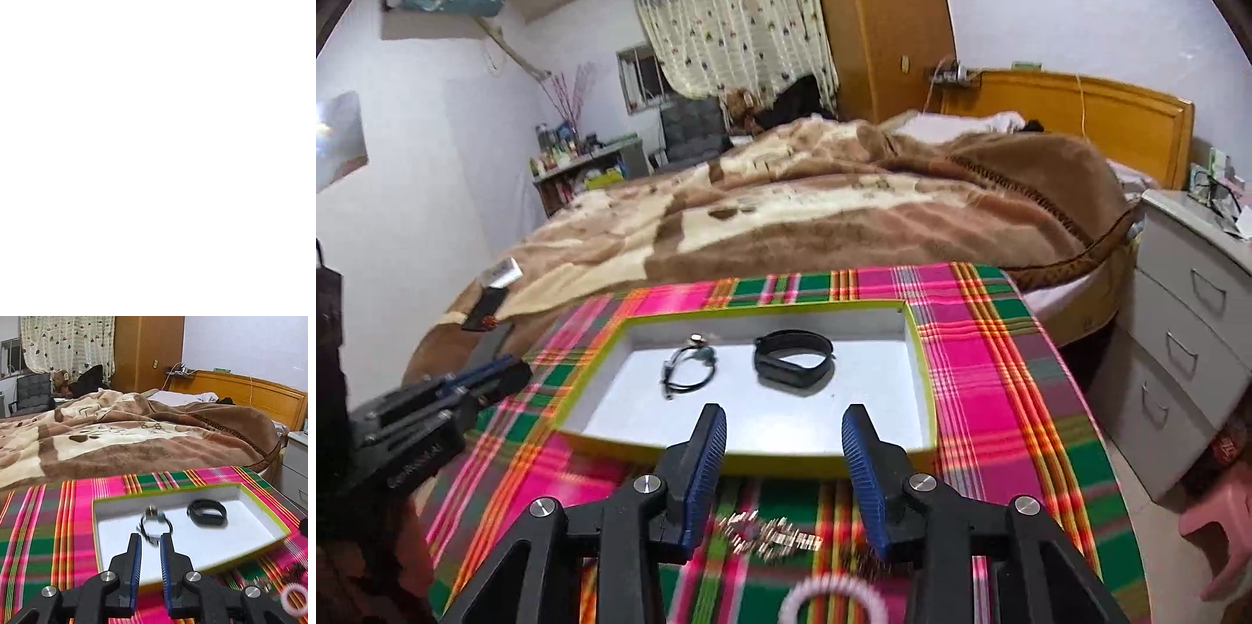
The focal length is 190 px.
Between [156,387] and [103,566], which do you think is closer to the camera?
[103,566]

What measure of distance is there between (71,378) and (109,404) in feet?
4.323

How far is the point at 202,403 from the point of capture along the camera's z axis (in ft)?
3.735

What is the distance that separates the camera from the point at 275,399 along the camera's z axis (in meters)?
1.096

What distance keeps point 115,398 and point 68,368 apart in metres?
1.377

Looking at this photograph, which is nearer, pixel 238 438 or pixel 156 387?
pixel 238 438

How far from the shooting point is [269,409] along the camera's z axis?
1.153 metres

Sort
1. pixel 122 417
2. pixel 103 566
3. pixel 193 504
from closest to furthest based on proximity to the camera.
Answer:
pixel 103 566 < pixel 193 504 < pixel 122 417

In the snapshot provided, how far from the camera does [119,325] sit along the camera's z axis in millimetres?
1906

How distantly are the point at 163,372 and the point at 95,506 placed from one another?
6.634ft

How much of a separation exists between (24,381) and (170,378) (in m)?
1.747

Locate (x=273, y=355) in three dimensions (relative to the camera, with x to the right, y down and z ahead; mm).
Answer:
(895, -900, 1073)

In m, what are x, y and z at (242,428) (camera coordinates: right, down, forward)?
(0.439, -0.215, 0.876)

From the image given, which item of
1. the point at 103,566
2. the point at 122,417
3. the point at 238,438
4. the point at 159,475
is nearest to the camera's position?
the point at 103,566

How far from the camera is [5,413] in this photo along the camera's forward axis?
1.739 metres

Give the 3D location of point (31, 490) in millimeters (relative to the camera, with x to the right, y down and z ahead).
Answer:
(-251, 37, 338)

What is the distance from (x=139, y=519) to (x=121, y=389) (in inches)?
87.43

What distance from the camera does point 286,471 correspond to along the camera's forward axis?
31.61 inches

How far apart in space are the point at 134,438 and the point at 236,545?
608 millimetres

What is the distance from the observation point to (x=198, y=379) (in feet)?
5.607

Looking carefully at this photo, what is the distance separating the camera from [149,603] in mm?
171

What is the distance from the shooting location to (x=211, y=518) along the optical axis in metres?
0.282

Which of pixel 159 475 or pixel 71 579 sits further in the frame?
pixel 159 475
